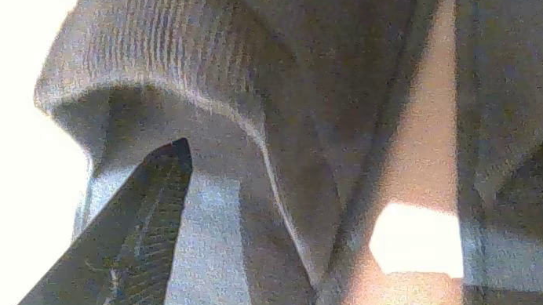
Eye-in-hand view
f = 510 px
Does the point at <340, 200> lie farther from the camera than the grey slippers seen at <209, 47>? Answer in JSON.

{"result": true}

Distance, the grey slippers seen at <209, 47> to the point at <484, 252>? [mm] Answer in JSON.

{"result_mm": 91}

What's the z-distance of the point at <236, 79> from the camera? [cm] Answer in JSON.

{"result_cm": 10.1}

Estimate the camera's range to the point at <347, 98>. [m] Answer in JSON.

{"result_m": 0.134}

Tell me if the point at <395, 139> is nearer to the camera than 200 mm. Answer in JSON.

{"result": true}

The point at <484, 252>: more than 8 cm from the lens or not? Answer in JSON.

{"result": true}

